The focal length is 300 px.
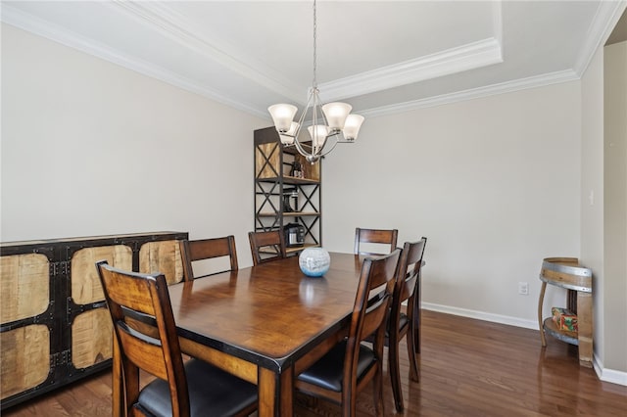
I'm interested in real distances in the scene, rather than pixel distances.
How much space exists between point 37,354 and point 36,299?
329mm

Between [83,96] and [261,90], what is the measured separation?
151 cm

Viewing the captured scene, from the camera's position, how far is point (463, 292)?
323 centimetres

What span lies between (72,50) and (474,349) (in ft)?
12.5

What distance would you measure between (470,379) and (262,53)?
9.90 ft

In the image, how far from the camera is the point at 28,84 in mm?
1975

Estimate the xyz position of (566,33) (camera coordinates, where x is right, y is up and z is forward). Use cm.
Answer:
(181, 125, 216)

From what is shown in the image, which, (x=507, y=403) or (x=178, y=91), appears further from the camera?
(x=178, y=91)

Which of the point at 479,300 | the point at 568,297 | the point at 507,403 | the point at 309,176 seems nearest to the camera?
the point at 507,403

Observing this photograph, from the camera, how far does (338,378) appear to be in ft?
4.19

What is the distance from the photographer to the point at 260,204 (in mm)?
3789

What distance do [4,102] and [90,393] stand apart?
1.89 metres

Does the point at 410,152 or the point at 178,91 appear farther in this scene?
the point at 410,152

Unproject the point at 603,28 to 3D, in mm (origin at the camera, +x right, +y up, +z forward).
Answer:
(1900, 1176, 1975)

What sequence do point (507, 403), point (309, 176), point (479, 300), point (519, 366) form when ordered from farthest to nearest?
point (309, 176), point (479, 300), point (519, 366), point (507, 403)

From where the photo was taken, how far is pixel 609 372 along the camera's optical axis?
201 cm

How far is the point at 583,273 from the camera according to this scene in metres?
2.21

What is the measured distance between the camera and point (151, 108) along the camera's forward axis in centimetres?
265

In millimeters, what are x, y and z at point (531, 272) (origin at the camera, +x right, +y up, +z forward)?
(2104, -619, 2914)

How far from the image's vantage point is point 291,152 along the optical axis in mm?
4066

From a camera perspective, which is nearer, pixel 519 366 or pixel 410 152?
pixel 519 366

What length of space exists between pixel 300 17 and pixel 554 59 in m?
2.13

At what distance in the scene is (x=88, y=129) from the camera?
225 centimetres
